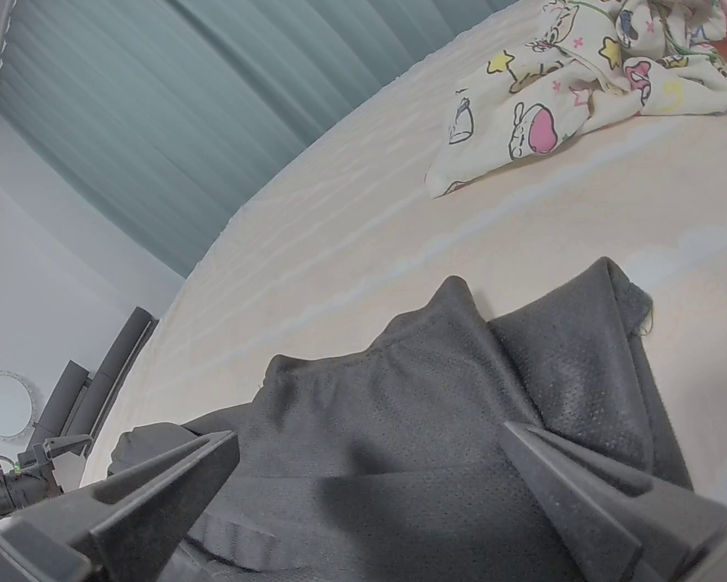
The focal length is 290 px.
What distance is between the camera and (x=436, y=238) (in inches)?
6.95

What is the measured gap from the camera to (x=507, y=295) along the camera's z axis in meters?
0.118

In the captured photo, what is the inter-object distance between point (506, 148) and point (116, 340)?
8.273 ft

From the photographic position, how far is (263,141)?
1421 mm

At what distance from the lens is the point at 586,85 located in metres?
0.130

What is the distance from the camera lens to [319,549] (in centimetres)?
9.1

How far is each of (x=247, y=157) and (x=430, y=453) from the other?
69.79 inches

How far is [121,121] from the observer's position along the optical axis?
1274 millimetres

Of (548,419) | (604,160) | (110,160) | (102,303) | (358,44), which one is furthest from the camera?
(102,303)

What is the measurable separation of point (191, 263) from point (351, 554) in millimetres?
2566

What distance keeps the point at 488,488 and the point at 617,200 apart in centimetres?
13.3

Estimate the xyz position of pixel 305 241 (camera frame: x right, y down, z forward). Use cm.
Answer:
(-6.9, -6.0, 33.9)

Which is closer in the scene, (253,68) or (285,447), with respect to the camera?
(285,447)

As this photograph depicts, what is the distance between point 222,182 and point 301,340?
1.802m

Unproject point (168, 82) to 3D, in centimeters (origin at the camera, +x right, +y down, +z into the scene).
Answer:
(-106.8, -115.0, 116.0)

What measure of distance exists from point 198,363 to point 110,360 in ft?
6.904

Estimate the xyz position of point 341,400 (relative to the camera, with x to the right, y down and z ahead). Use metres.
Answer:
(-0.011, 0.056, 0.140)

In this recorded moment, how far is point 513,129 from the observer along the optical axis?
155 mm

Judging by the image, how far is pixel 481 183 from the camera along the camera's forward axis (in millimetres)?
177

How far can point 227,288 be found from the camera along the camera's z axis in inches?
18.59

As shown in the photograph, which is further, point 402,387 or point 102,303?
point 102,303

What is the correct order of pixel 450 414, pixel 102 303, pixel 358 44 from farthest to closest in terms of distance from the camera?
pixel 102 303 > pixel 358 44 > pixel 450 414

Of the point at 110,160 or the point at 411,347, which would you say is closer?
the point at 411,347
